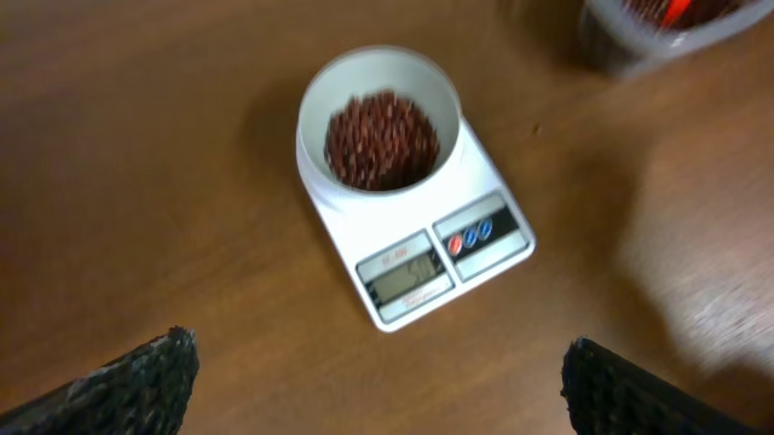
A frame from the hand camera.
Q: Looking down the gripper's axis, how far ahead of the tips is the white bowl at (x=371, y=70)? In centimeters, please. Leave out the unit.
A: 26.7
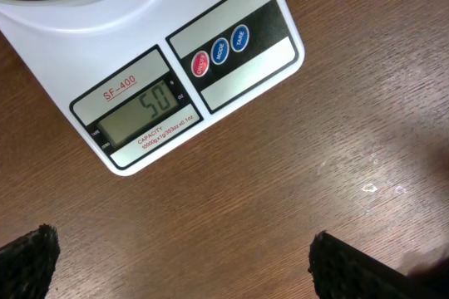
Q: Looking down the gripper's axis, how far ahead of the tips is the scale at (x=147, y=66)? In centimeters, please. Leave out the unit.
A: 10.1
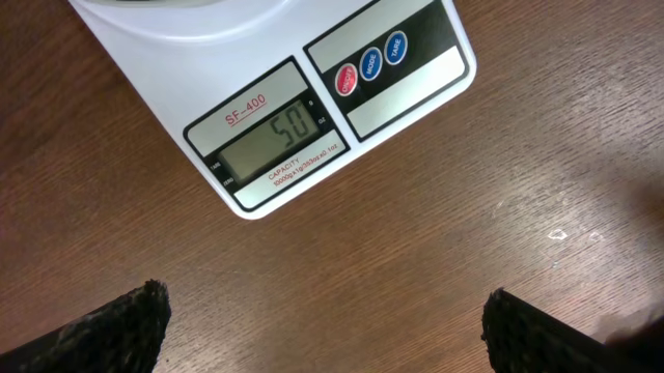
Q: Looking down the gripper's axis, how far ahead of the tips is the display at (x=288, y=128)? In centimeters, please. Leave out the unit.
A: 9.9
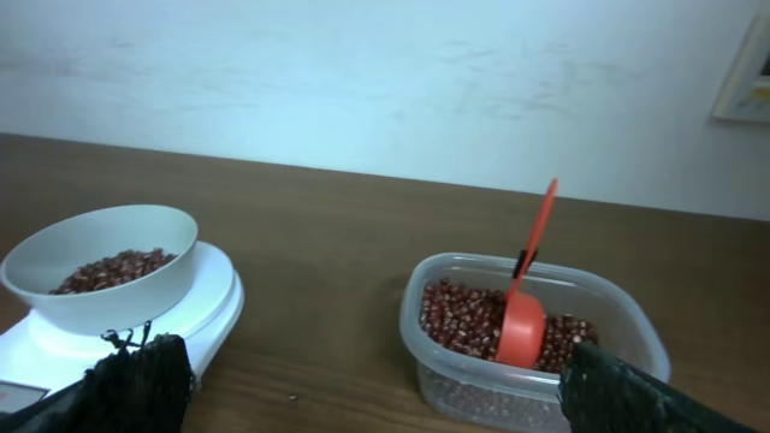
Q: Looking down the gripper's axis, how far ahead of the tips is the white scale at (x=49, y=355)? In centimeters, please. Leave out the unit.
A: 12.9
